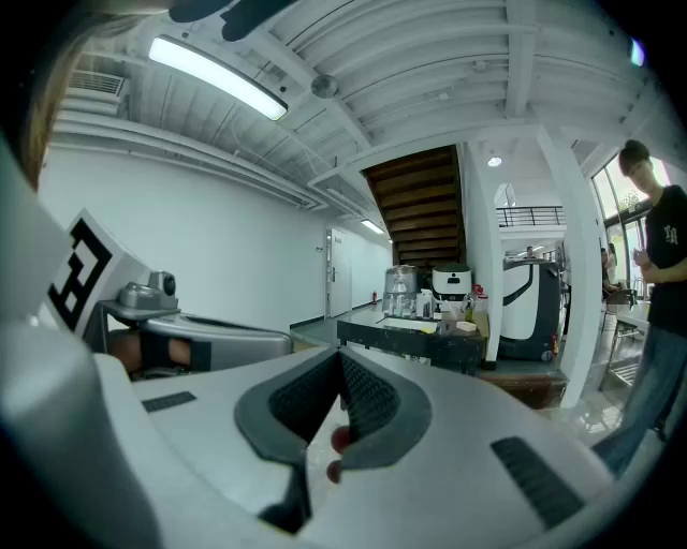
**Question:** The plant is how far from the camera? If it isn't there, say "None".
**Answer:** None

